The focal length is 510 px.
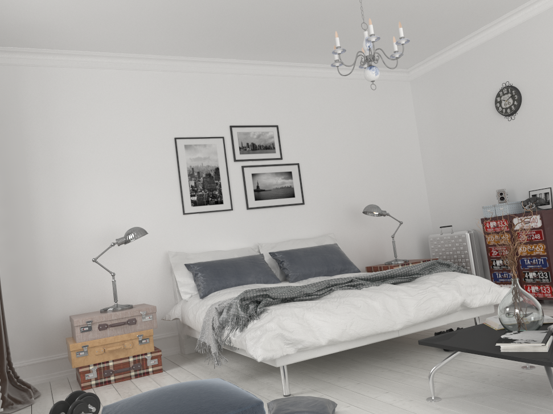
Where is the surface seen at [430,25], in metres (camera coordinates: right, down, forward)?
(1.63, -1.93, 5.32)

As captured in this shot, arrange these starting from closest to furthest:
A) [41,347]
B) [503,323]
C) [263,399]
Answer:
[503,323] → [263,399] → [41,347]

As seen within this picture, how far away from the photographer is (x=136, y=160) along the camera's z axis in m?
5.08

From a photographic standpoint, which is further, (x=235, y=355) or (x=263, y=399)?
(x=235, y=355)

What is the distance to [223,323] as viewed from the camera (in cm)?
344

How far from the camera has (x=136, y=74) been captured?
5.18 metres

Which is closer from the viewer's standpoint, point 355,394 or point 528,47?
point 355,394

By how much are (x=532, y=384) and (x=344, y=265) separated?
8.37 feet

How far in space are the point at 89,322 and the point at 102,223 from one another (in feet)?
3.73

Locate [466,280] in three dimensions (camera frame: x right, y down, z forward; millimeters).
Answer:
(1424, 554, 3777)

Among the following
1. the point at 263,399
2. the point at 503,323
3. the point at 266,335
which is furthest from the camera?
the point at 263,399

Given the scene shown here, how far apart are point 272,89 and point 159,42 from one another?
4.77ft

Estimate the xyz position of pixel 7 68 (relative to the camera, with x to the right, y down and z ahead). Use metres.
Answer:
(-2.48, -1.28, 4.67)

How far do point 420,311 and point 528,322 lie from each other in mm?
997

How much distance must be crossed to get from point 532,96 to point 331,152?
2237mm

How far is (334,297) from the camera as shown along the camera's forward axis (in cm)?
349

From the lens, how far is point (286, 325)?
3040 mm

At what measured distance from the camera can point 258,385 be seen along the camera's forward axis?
11.3ft

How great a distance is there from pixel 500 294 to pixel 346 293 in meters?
1.16

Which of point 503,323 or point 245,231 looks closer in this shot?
point 503,323

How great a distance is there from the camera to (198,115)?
17.8 ft

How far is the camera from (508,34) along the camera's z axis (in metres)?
5.37

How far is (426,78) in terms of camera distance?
21.3 ft
